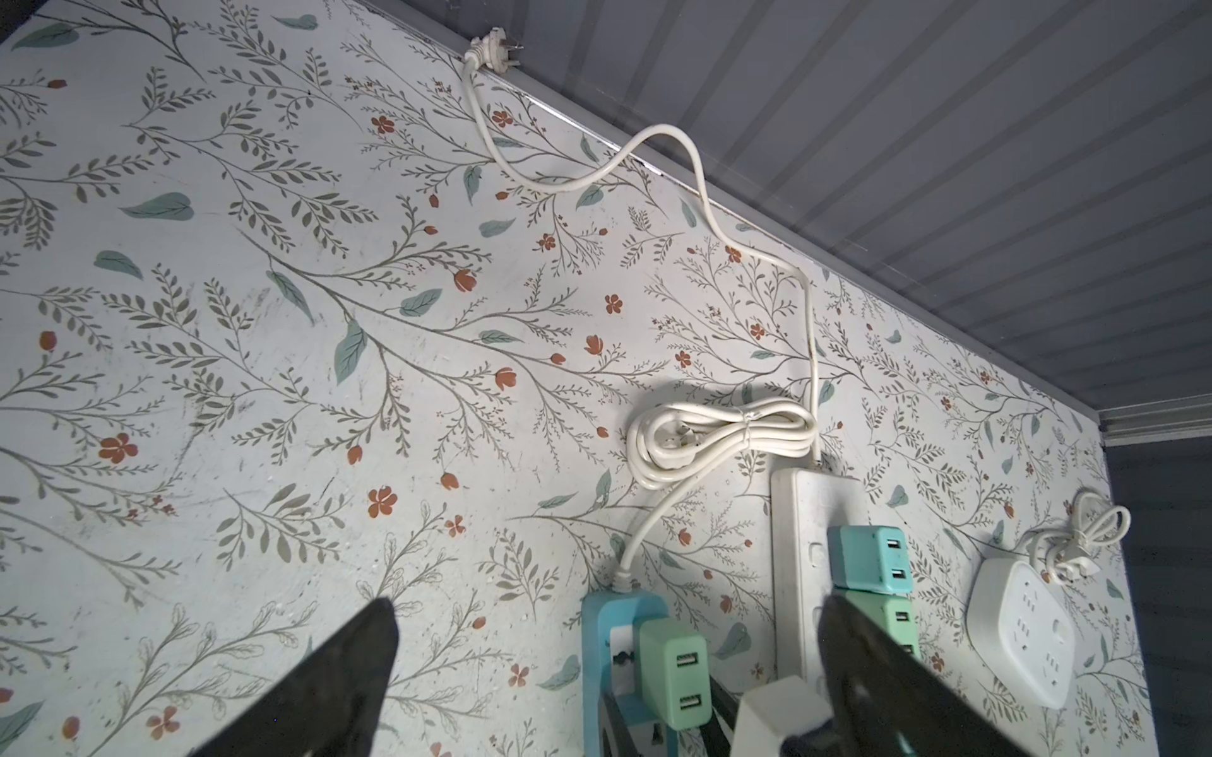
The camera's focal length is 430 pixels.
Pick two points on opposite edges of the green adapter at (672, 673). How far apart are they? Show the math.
True size ≈ 3.9 cm
Endpoints: (639, 676), (708, 670)
Apparent size = sqrt((708 - 639)^2 + (676 - 670)^2) = 69 px
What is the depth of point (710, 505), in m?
0.339
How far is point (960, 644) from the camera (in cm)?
39.6
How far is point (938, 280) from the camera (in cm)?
50.3
